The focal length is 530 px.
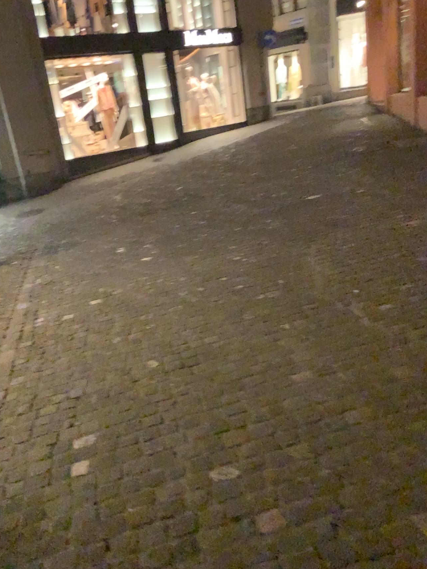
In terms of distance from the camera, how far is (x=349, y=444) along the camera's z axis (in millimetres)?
2036

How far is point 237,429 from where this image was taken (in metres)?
2.26

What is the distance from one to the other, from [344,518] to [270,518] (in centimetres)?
24

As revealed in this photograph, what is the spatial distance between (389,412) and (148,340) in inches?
66.0

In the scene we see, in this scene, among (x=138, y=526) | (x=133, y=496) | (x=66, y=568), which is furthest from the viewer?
(x=133, y=496)

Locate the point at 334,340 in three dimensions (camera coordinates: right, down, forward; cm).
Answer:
(65, 30, 286)

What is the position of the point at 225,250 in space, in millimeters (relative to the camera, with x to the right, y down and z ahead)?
(111, -315, 4956)

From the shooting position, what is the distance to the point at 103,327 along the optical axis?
376 centimetres

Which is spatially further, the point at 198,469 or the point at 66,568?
the point at 198,469

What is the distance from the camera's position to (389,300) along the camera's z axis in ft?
10.5

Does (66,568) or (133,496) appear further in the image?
(133,496)

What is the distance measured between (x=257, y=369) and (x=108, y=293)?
2.12m

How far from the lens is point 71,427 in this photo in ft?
8.34

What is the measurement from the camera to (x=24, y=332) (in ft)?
13.1

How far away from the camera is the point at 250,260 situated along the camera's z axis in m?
4.53

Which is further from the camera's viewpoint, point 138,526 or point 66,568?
point 138,526

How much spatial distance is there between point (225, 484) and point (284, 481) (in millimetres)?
219

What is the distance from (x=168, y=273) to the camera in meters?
4.68

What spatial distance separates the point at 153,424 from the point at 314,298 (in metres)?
1.52

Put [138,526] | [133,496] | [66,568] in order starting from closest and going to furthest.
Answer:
[66,568]
[138,526]
[133,496]

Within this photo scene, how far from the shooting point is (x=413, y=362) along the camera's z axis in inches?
98.1

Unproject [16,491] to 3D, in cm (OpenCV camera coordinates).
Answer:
(-81, 85, 216)

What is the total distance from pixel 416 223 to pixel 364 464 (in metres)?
3.19
